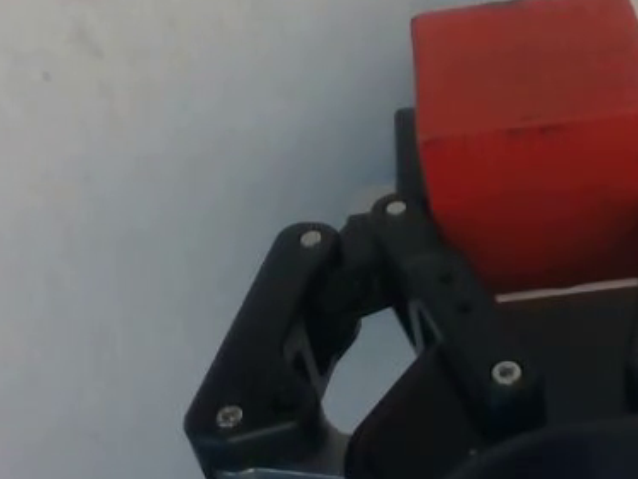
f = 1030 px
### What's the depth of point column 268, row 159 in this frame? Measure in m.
Approximately 0.335 m.

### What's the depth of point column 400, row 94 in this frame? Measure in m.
Approximately 0.320 m.

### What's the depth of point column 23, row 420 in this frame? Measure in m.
Approximately 0.407 m.

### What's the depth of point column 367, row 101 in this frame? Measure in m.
Approximately 0.322 m.

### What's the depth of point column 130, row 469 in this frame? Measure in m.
Approximately 0.426 m.

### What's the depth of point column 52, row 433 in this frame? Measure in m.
Approximately 0.412 m.

